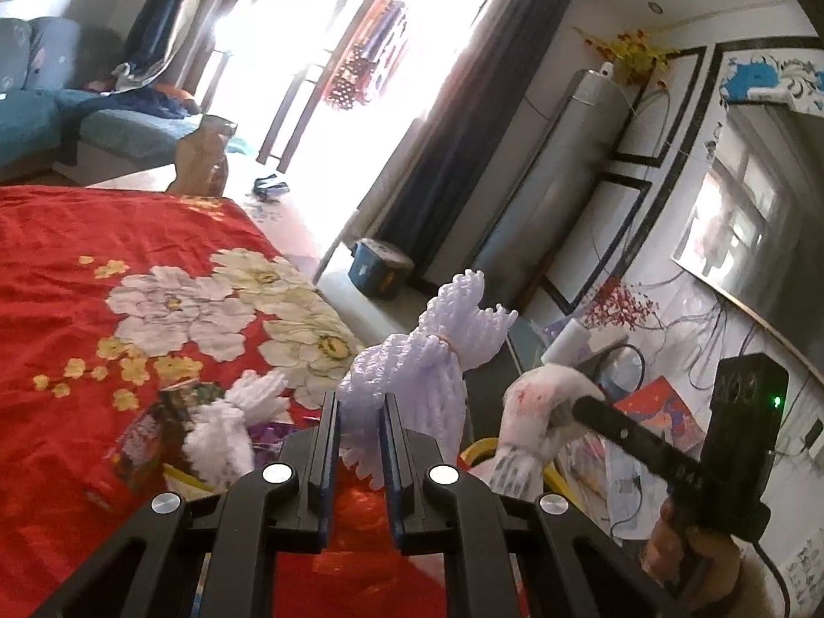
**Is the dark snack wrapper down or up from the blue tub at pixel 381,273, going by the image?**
Down

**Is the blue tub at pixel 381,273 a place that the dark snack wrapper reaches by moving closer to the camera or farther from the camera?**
Farther

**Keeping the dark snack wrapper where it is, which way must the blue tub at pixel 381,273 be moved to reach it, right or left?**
Left

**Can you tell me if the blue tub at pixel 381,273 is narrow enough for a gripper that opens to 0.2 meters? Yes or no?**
No

